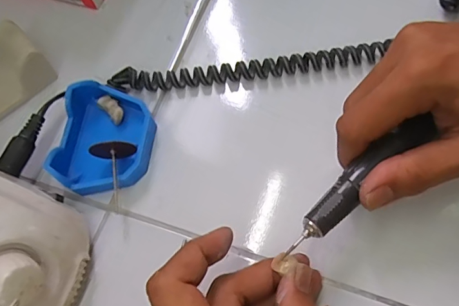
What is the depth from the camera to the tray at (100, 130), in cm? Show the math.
Edges: (115, 89), (83, 195)
Physical span parallel to the image plane ≈ 8.0 cm
Apparent span = √((115 − 83)² + (195 − 89)²) = 111 px
Focal length ≈ 410 px
Depth = focal length × physical span ÷ apparent span = 410 × 8.0 ÷ 111 = 29.5 cm
